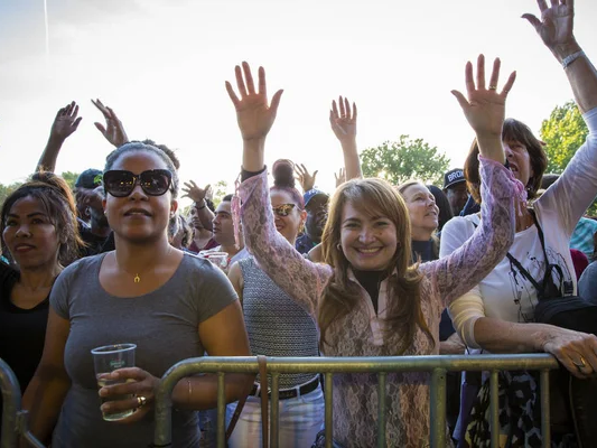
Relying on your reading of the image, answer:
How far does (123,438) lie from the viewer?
1.92 meters

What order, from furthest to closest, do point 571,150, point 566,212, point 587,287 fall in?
point 571,150, point 587,287, point 566,212

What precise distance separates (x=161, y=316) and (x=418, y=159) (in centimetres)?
6126

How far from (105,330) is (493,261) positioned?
1.79m

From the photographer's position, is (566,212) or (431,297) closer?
(431,297)

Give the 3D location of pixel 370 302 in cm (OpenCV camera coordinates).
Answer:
(34, 38, 210)

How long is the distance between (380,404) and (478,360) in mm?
416

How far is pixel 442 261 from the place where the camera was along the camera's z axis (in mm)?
2198

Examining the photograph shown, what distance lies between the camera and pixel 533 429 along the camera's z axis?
1983 millimetres

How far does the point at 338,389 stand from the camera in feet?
6.73

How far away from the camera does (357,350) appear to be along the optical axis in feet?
6.65

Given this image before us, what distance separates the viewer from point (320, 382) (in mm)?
3008

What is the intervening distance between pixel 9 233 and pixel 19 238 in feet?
0.26

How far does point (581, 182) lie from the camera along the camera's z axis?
2447 mm

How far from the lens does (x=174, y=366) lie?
165 centimetres

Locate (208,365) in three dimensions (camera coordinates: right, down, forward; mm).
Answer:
(-337, 534, 1669)

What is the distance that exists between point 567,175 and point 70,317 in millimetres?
2765

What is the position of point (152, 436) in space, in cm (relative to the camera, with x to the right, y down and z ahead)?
(-63, 92, 193)

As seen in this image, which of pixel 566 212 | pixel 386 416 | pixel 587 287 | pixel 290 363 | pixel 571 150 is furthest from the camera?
pixel 571 150

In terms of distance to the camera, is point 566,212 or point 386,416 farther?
point 566,212

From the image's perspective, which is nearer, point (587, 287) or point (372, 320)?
point (372, 320)

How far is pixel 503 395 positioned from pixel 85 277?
2.11 meters

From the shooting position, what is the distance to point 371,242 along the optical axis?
2.10 meters
